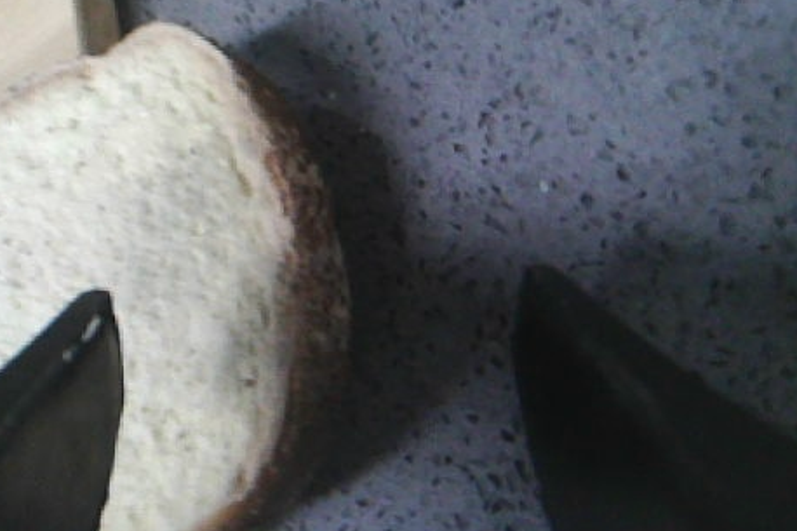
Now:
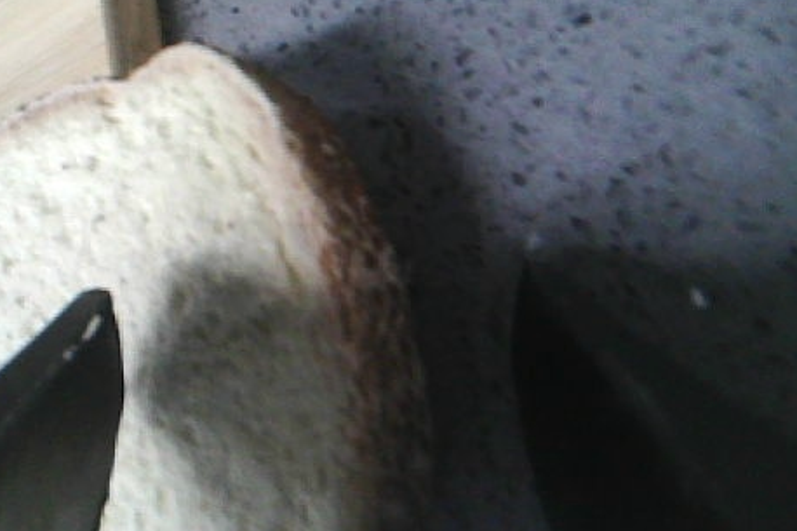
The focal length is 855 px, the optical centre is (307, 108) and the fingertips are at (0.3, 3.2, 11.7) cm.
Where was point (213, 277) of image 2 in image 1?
[177, 192]
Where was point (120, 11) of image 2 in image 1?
[90, 24]
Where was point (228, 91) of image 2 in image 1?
[191, 52]
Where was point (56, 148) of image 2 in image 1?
[41, 117]
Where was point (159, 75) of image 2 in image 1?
[132, 48]
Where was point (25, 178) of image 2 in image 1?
[12, 144]
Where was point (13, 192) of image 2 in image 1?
[1, 157]
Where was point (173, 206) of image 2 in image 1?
[144, 144]
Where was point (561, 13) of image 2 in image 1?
[443, 0]
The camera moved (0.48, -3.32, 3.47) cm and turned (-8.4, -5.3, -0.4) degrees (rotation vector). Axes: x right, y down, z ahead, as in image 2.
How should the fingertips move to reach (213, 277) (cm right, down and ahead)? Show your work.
Same point in image 1: (177, 192)
Lens distortion: small
Without the rotation = (177, 192) rotated by (8.4, 5.3, 0.4) degrees = (257, 65)
Disparity in y = 65 - 277 = -212 px
Pixels from centre = 65 - 108 = -43 px
Depth = (focal length * move down - pixels from centre * move ahead) / disparity = (855 * (-3.32) - (-43) * 3.47) / (-212) = (-2838.6 - (-149.21)) / (-212) = -2689.39 / (-212) = 12.7 cm
Right of the camera = (x - centre x) * depth / focal length = (213 - 307) * 12.7 / 855 = -1.4 cm
Down from the camera = (y - centre y) * depth / focal length = (277 - 108) * 12.7 / 855 = 2.5 cm
Offset = (right, down, depth) - fingertips = (-1.4, 2.5, 12.7) - (0.3, 3.2, 11.7) = (-1.7, -0.7, 1.0) cm
Between the fingers? maybe
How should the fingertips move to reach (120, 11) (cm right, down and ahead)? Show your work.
Same point in image 1: (90, 24)
Lens distortion: small
Without the rotation = (90, 24) rotated by (8.4, 5.3, 0.4) degrees = (169, -104)
Disparity in y = -104 - 11 = -115 px
Pixels from centre = -104 - 108 = -212 px
Depth = (focal length * move down - pixels from centre * move ahead) / disparity = (855 * (-3.32) - (-212) * 3.47) / (-115) = (-2838.6 - (-735.64)) / (-115) = -2102.96 / (-115) = 18.3 cm
Right of the camera = (x - centre x) * depth / focal length = (120 - 307) * 18.3 / 855 = -4.0 cm
Down from the camera = (y - centre y) * depth / focal length = (11 - 108) * 18.3 / 855 = -2.1 cm
Offset = (right, down, depth) - fingertips = (-4.0, -2.1, 18.3) - (0.3, 3.2, 11.7) = (-4.3, -5.3, 6.6) cm
Between the fingers? no
